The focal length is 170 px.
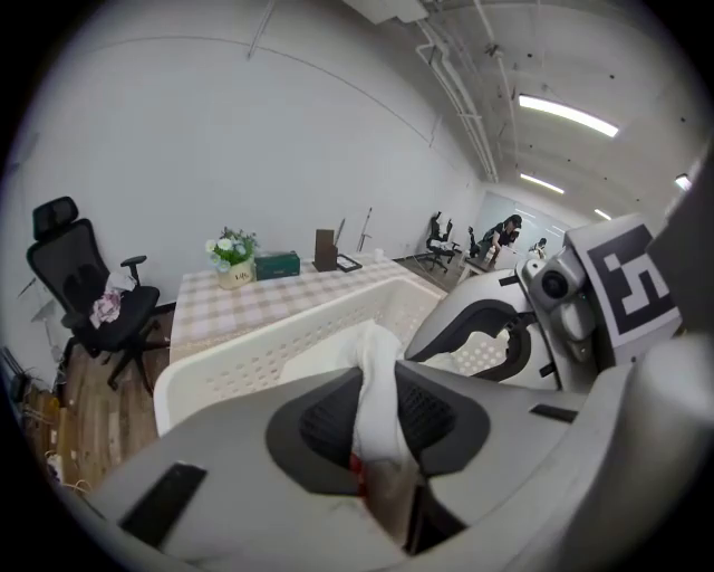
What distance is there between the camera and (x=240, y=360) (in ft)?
0.396

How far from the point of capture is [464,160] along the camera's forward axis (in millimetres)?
2993

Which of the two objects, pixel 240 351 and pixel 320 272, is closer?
pixel 240 351

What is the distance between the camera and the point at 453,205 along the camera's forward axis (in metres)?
3.616

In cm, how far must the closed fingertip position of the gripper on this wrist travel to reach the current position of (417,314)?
19.8

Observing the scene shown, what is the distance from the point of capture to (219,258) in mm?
363

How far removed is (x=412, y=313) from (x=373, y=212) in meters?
2.020

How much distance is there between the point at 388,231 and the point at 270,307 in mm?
2314

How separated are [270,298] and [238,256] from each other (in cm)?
15.8

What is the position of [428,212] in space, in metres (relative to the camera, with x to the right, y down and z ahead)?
(1.170, -1.312, 3.030)

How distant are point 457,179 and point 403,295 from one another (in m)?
4.178

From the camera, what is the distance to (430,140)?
6.757ft

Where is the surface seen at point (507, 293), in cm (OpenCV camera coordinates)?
(10.2, 1.0, 10.3)

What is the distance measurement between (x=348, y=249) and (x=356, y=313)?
6.368ft

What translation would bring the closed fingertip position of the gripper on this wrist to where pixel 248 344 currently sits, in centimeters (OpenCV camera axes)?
(-11.2, 0.3, 1.2)

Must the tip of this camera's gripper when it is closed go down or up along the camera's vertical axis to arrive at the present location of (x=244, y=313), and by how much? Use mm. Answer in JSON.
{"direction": "down", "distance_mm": 34}

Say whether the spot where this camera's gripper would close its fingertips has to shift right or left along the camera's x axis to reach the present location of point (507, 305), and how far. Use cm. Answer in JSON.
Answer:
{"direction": "right", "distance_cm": 9.3}

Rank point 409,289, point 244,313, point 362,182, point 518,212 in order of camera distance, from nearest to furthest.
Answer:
point 409,289, point 244,313, point 362,182, point 518,212

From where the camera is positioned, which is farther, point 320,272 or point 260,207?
point 260,207

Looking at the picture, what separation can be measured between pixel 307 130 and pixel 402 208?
1713 millimetres

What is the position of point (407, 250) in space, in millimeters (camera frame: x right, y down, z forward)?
(761, -575, 3184)

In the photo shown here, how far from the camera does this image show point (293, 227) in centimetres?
148.1

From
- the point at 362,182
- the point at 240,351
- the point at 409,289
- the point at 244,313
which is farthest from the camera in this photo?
the point at 362,182

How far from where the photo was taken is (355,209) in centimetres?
186.8

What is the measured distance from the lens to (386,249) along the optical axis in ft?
8.826

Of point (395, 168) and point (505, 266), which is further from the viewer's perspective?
point (395, 168)

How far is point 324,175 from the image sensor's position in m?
1.410
